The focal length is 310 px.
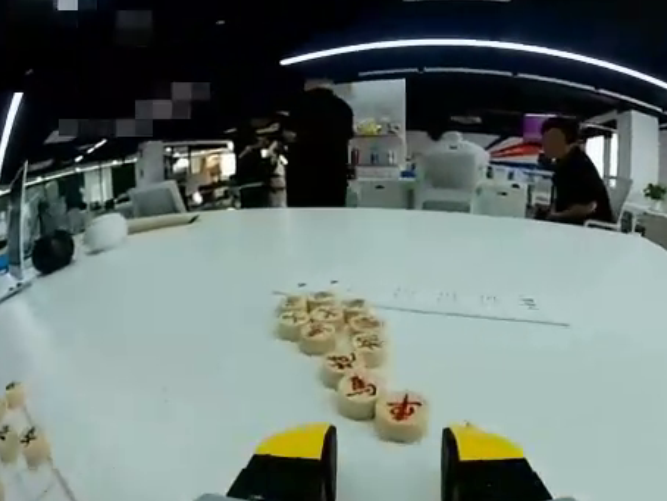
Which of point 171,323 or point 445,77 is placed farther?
point 445,77

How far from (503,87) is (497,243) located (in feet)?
18.14

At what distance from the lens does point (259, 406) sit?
0.512ft

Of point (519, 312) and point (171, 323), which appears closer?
point (519, 312)

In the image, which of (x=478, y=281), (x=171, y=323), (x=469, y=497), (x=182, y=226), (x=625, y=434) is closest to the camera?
(x=469, y=497)

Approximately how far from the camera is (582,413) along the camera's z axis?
111 mm

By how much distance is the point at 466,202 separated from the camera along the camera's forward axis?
221.3 cm

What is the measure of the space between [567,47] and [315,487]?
443.5cm

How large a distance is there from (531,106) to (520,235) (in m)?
5.58

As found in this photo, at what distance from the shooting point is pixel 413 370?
0.18 meters

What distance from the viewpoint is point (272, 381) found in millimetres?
178

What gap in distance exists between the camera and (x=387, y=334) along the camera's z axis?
224 millimetres

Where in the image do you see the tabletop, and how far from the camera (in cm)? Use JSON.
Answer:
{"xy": [617, 398], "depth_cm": 11.1}

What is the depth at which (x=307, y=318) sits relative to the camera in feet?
0.78

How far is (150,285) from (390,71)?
17.755 feet

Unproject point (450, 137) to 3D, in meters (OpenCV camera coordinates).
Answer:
(0.907, -0.944, 2.293)

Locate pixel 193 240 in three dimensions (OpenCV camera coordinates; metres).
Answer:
(-0.305, -0.028, 0.629)

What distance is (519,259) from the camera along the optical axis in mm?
380
